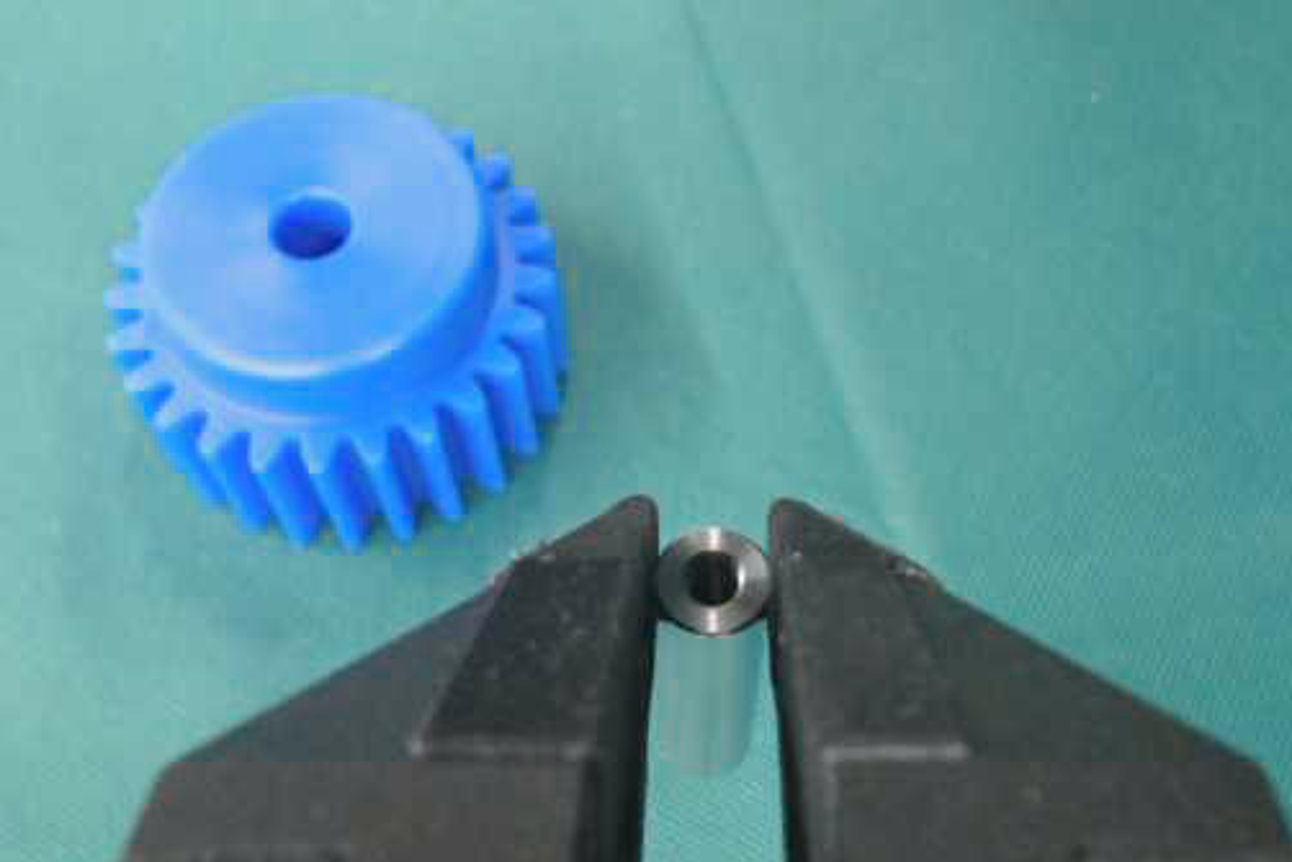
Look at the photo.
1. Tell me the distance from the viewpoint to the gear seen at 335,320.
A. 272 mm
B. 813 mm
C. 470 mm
A
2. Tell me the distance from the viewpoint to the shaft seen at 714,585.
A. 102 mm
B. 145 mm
B
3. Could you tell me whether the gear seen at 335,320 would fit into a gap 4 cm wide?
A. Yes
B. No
B
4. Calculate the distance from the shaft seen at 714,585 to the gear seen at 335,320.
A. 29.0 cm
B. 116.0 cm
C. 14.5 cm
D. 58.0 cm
C
